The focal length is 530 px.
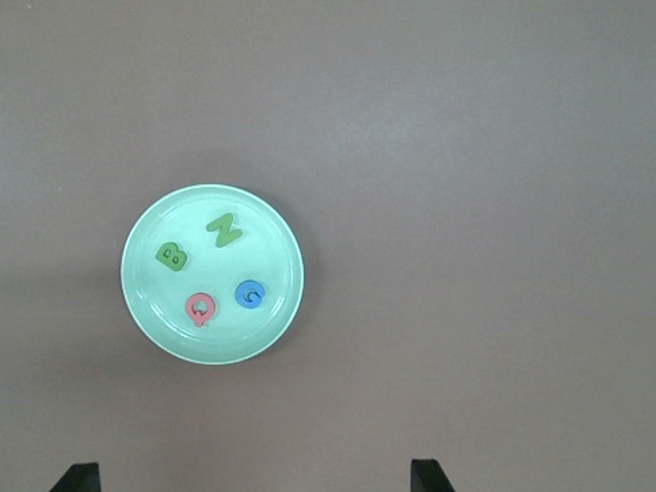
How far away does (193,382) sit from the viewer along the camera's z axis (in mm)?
594

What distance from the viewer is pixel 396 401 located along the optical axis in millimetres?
609

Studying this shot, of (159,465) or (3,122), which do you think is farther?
(159,465)

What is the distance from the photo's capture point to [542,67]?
0.578 metres

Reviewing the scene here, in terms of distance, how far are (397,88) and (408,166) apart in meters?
0.082

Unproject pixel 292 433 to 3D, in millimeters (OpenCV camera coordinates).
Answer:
(-42, 221, 606)

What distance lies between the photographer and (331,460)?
0.612 meters

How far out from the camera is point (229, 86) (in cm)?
56.3

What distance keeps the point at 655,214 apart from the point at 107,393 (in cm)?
65.1

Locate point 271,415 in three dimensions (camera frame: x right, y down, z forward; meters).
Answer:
(-0.066, 0.199, 0.603)

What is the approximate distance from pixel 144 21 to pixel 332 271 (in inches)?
13.16

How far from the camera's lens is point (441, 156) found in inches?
22.93

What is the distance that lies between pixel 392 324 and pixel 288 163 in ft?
0.705

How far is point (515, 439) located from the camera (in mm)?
620

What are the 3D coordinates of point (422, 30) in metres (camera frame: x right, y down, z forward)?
(0.097, -0.224, 0.568)

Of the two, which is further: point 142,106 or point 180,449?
point 180,449

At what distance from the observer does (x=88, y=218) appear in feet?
1.868

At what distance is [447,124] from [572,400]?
0.350 meters

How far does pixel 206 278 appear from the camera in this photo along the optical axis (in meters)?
0.579

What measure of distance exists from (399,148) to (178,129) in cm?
23.9
